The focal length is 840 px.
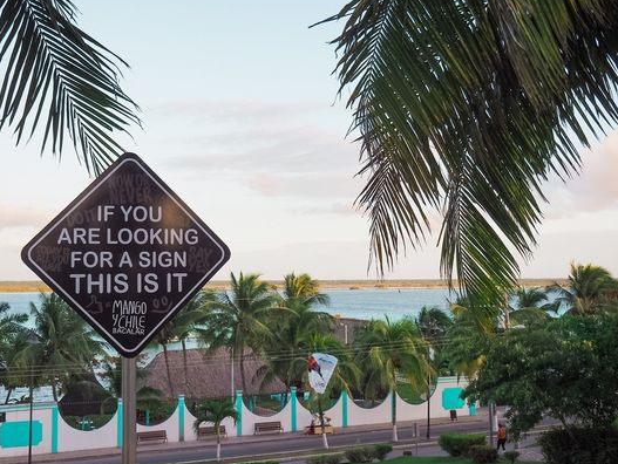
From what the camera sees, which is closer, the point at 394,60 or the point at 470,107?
the point at 394,60

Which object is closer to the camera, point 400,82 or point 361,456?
point 400,82

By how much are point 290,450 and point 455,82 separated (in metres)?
33.3

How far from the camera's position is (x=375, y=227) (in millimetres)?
3882

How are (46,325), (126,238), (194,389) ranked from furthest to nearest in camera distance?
(194,389) > (46,325) > (126,238)

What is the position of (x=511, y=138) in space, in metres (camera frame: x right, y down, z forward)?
(1.02, -0.47, 4.26)

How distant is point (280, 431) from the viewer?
41.2 meters

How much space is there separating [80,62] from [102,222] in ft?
2.11

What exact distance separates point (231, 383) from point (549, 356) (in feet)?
92.8

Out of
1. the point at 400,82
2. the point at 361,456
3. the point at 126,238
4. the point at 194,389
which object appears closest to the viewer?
the point at 126,238

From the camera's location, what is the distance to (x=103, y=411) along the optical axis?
128ft

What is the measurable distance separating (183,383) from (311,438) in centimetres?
896

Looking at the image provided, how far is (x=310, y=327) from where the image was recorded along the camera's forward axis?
1642 inches

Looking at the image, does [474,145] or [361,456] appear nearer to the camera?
[474,145]

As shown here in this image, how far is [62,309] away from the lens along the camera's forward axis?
125ft

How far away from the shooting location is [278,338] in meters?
42.0

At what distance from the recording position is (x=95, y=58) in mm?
2973

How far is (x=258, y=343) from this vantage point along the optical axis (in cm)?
4114

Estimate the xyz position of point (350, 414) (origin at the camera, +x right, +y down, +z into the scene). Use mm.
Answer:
(2101, 9344, 43165)

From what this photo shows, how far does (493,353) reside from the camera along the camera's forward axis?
69.0 feet

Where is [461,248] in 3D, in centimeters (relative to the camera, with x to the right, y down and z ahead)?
(72, 8, 401)

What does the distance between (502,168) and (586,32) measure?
0.76m

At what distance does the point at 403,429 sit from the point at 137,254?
41.9 metres
